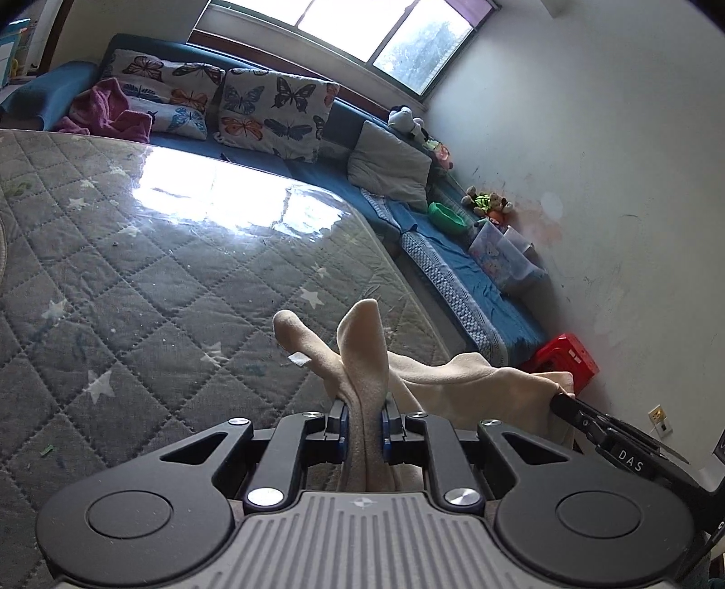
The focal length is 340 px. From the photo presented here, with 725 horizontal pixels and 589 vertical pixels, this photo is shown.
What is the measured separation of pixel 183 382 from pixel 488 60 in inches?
119.84

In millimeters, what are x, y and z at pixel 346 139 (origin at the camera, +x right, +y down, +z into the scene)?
(-106, -1068, 1794)

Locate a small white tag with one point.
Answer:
(299, 359)

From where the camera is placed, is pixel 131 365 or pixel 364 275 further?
pixel 364 275

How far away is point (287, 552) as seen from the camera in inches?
1.84

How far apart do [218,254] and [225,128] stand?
1.42 meters

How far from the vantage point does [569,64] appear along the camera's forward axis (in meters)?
1.50

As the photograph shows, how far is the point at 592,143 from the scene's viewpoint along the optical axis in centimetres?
149.6

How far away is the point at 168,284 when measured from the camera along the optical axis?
23.7 centimetres

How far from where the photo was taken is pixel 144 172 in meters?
0.31

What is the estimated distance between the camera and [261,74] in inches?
49.69

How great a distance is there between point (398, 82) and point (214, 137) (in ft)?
6.01

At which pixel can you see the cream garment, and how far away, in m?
(475, 381), 0.198 m

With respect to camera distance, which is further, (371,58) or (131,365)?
(371,58)

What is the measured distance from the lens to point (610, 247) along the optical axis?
4.831 ft

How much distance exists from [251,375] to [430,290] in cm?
137.9

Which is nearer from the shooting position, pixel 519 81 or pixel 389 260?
pixel 389 260

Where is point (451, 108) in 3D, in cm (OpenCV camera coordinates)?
(71.6, -175.4, 233.2)

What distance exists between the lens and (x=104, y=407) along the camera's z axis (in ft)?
0.48
